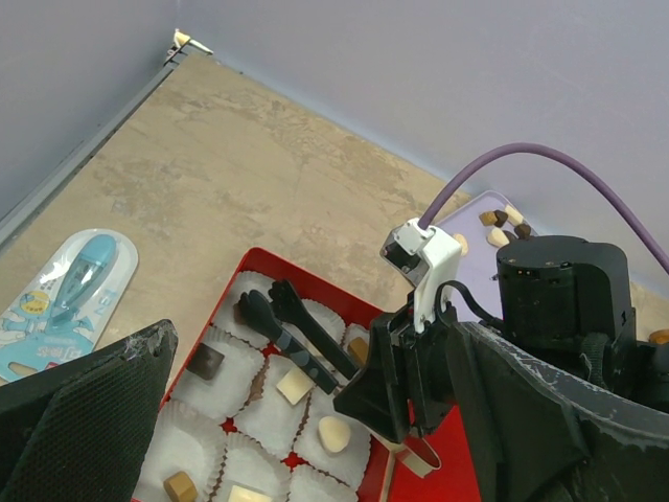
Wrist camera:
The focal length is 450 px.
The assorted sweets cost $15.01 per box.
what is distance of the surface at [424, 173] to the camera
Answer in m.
Approx. 0.753 m.

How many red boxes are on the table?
There is one red box.

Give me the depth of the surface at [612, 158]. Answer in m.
Approx. 0.681 m.

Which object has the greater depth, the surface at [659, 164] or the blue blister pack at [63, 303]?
The surface at [659, 164].

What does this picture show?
A black robot gripper reaches into a red box with white paper liners holding small brown and cream pieces, on a tan stone-like surface beside a blue and white package.

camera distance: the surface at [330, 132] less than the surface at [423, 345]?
Nope.

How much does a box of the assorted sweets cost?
A box costs $15.01.

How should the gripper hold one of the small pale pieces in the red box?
Gently, by its sides

